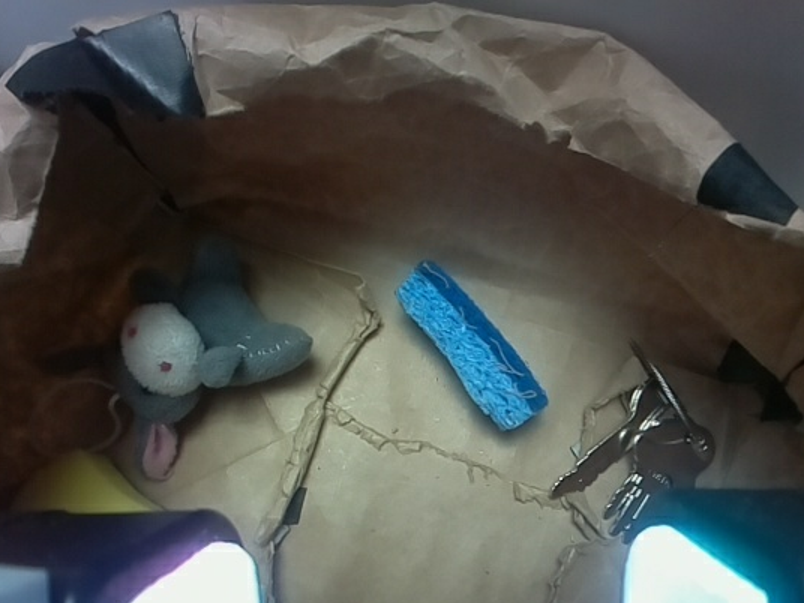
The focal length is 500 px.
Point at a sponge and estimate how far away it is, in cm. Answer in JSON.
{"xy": [491, 368], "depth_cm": 17.3}
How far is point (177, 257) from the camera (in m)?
0.20
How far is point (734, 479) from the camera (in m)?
0.18
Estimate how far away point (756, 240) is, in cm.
11.0
